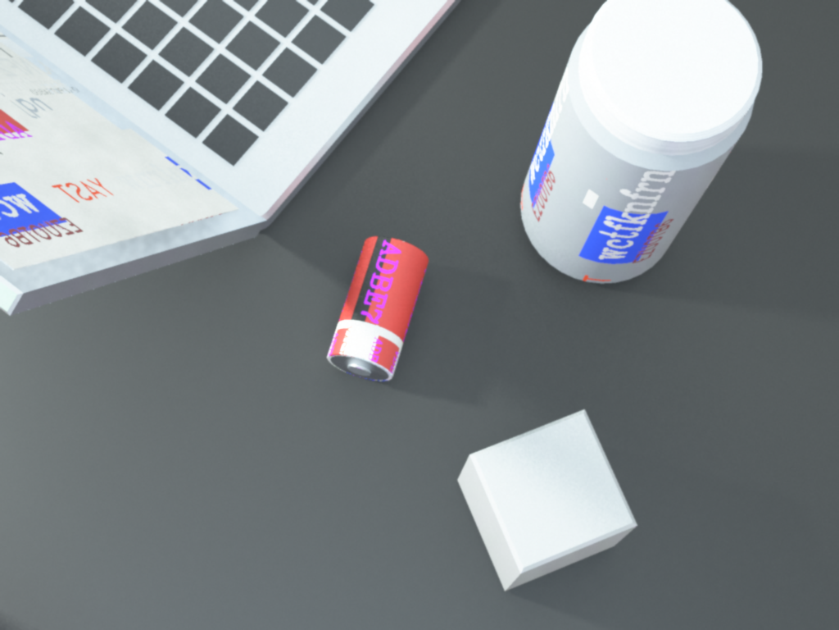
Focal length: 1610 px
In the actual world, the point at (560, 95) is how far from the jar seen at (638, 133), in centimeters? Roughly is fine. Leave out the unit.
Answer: 5
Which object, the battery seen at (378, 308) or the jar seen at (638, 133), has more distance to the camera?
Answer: battery
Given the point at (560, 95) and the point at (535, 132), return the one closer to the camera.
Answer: point at (560, 95)
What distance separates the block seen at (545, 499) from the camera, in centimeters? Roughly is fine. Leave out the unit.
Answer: 57
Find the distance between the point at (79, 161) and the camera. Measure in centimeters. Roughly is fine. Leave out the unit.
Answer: 57
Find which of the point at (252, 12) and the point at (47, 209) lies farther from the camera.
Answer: point at (252, 12)
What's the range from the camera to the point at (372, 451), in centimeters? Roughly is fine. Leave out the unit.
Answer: 62
